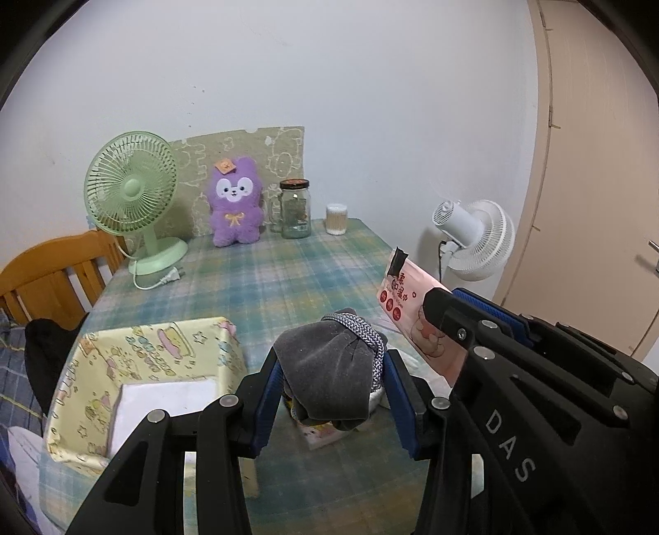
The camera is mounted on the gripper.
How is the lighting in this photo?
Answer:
The room is evenly lit and the objects are easy to see.
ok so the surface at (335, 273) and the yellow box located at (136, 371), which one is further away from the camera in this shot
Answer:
Probably the surface at (335, 273).
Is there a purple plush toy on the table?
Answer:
Yes, a purple plush toy is sitting near the back of the table.
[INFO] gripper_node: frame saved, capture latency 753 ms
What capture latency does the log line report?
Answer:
753 ms
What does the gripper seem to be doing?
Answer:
It seems to be picking up or moving a grey drawstring pouch over the table.
